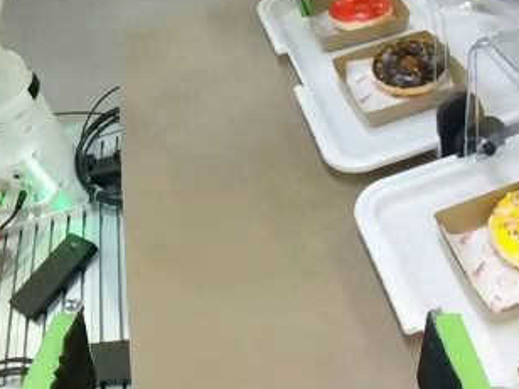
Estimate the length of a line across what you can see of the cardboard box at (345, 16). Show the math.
True size ≈ 14.6 cm
Edges: (311, 25), (403, 3)
Size in the image = √((403 - 311)² + (25 - 3)²) = 95 px
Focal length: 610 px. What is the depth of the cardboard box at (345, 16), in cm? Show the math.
Distance from the camera = focal length × true size / size in the image = 610 × 14.6 / 95 = 93.7 cm
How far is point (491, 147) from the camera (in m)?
0.589
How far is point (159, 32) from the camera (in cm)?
106.8
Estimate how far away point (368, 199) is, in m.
0.611
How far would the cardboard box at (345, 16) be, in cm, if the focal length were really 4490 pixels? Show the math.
Distance from the camera = focal length × true size / size in the image = 4490 × 14.6 / 95 = 690.0 cm
